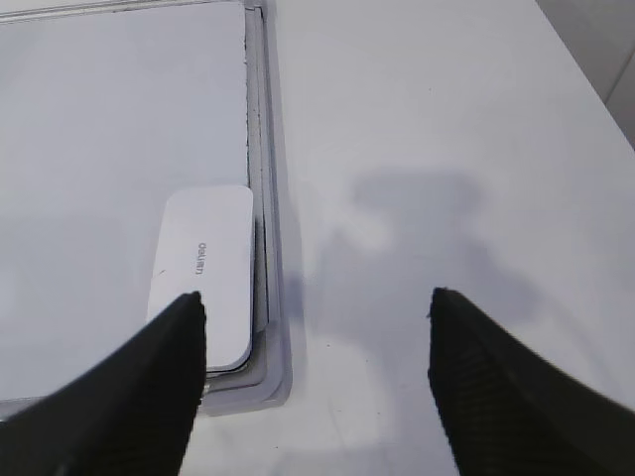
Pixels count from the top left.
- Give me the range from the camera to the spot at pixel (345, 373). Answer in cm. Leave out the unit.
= 31.1
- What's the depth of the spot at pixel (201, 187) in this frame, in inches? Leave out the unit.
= 14.0
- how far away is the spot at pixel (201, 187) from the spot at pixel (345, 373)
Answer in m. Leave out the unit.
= 0.165
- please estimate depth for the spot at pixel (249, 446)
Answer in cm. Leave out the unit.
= 28.9
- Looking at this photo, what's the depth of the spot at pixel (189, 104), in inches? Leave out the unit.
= 17.8
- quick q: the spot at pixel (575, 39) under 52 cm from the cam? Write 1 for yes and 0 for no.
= 0
